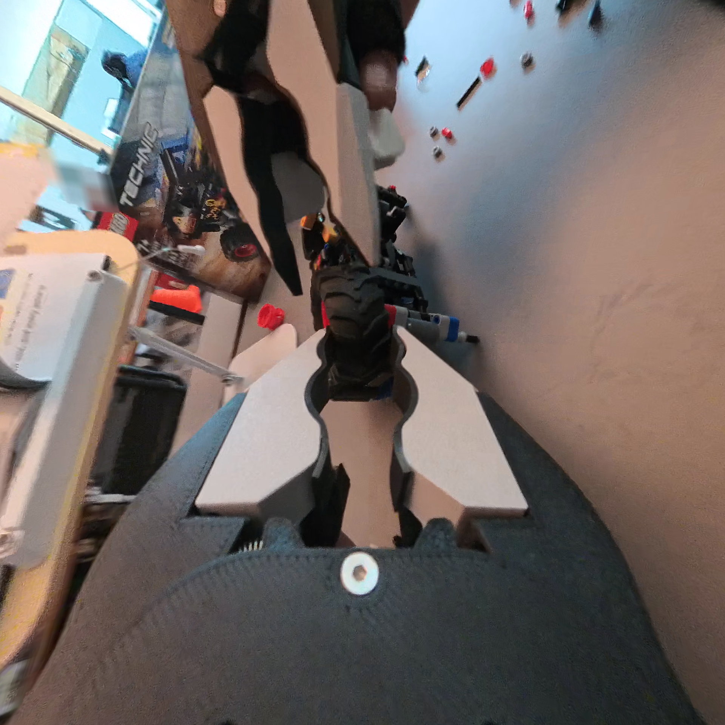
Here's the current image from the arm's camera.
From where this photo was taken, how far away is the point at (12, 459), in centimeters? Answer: Estimated at 19.0 centimeters.
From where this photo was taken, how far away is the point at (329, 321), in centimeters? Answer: Estimated at 12.7 centimeters.
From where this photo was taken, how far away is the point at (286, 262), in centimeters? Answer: Estimated at 16.6 centimeters.
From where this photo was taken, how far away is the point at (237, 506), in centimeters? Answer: Estimated at 6.3 centimeters.
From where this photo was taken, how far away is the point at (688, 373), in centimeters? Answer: Estimated at 13.0 centimeters.
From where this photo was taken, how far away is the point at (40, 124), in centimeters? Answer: Estimated at 481.2 centimeters.
